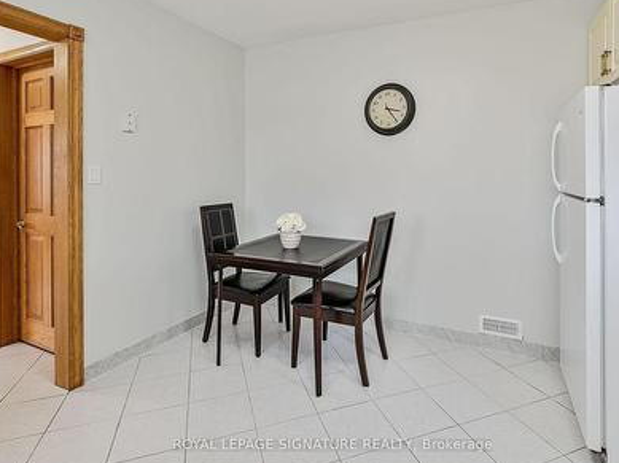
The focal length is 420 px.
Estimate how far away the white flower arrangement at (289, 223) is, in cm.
291.8
